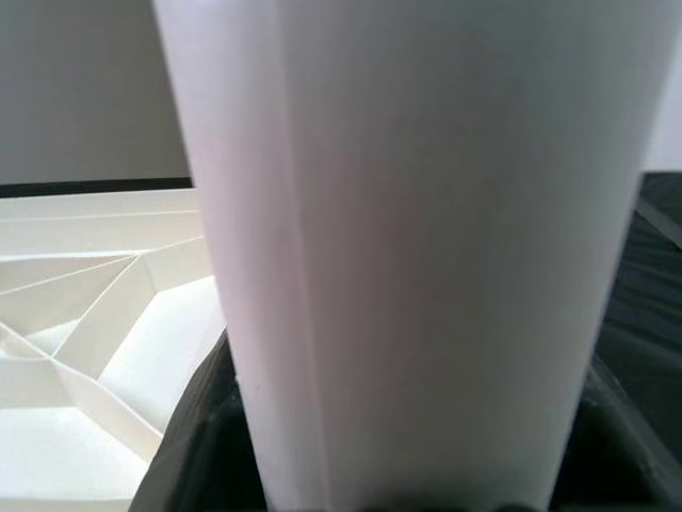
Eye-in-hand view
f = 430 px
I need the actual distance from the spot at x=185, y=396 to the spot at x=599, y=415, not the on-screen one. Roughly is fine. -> 61 millimeters.
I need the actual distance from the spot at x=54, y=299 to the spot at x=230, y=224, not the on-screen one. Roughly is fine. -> 241 millimeters.
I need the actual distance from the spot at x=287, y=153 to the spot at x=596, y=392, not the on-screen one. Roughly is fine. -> 54 millimeters.
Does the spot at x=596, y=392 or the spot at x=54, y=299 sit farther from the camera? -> The spot at x=54, y=299.
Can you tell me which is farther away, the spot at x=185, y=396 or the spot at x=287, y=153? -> The spot at x=185, y=396.
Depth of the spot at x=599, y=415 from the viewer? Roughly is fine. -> 60 millimeters.
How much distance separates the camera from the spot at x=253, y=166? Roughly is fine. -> 44 millimeters.
